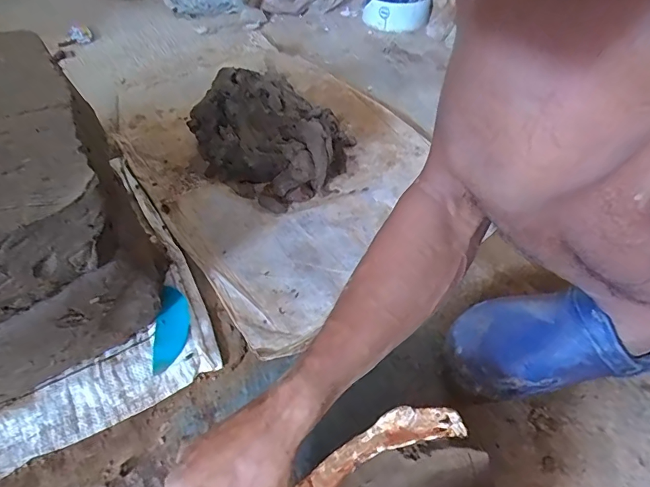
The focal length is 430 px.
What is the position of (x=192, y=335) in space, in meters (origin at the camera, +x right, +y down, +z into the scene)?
(-0.154, 0.107, 0.495)

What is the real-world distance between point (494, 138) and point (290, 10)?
3.528ft

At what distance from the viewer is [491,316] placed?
46.9cm

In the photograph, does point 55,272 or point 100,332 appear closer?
point 55,272

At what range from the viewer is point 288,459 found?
0.950 feet

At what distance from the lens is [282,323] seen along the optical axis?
0.518 m

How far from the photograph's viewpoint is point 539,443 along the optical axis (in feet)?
1.411

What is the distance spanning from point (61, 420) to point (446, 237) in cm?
42.8

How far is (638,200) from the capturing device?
7.21 inches

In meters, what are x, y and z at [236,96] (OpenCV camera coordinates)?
(-0.132, -0.220, 0.636)

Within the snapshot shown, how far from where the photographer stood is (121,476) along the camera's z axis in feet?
1.344

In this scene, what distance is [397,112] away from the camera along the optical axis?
83.5 centimetres

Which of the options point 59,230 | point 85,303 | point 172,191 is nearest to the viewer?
point 59,230

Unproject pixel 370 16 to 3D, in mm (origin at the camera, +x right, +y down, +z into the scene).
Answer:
(110, -544, 1019)

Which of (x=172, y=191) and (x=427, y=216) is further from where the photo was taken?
(x=172, y=191)

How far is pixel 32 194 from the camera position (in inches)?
13.50

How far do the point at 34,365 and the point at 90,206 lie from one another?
0.192m

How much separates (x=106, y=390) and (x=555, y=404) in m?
0.483

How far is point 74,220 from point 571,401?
52.0cm

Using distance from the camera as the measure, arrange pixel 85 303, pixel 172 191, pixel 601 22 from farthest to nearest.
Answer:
pixel 172 191 > pixel 85 303 > pixel 601 22

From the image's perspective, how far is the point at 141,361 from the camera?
0.480 metres

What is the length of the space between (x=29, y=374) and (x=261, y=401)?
27.4 centimetres
